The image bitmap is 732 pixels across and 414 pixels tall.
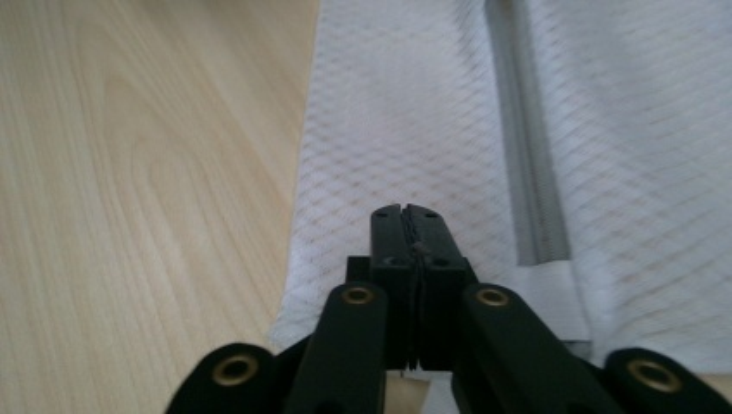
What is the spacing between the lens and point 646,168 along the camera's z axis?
13.4cm

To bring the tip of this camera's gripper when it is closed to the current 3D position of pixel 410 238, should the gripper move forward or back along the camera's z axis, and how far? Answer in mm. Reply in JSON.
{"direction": "back", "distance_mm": 24}

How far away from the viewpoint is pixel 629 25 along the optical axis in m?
0.164

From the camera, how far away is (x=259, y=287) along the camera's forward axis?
123 millimetres

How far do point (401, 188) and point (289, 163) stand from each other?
4.4 centimetres

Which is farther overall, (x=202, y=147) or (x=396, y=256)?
(x=202, y=147)

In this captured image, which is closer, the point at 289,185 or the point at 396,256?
the point at 396,256

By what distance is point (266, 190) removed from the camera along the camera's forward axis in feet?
0.453

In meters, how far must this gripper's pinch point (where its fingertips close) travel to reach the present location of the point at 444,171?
0.038

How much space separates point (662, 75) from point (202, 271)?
194 millimetres

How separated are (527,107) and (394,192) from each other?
0.065 meters

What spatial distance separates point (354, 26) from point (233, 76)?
0.193 ft

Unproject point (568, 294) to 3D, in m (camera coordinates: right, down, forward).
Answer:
(0.053, 0.023, 0.097)

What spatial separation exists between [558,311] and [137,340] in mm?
124

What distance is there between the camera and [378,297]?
6.9cm

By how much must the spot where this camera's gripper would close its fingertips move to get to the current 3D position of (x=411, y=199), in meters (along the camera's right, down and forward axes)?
(0.008, -0.009, 0.022)

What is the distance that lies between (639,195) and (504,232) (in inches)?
1.94

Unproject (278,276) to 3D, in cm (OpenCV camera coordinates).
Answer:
(-2.9, 2.3, 12.5)

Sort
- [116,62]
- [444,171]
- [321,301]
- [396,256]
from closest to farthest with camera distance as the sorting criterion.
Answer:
[396,256], [321,301], [444,171], [116,62]

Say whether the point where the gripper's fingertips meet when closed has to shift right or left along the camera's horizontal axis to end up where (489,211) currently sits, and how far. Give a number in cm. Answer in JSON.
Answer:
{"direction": "right", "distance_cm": 3.5}

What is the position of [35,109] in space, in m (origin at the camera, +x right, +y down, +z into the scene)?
(-0.139, -0.041, 0.157)

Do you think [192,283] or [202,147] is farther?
[202,147]

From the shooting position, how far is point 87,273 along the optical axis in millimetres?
127

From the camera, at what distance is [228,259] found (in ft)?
0.419

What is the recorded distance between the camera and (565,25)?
0.162 meters

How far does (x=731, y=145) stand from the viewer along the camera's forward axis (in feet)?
0.454

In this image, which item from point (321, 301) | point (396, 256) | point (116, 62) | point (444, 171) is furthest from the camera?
point (116, 62)
